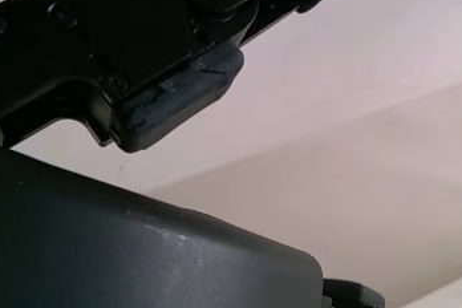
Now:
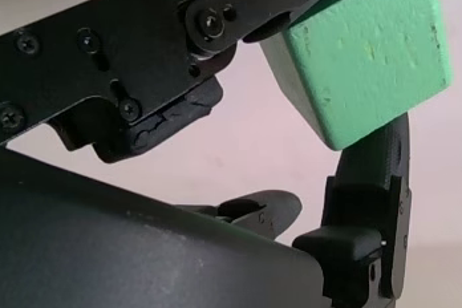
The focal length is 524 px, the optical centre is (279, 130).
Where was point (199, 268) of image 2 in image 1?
on the gripper
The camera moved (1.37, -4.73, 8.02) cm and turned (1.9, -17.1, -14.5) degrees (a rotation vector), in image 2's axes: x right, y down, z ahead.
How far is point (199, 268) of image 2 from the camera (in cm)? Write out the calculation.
In image 1: it moves with the camera, so can't triangulate
Estimated depth ≈ 7.2 cm
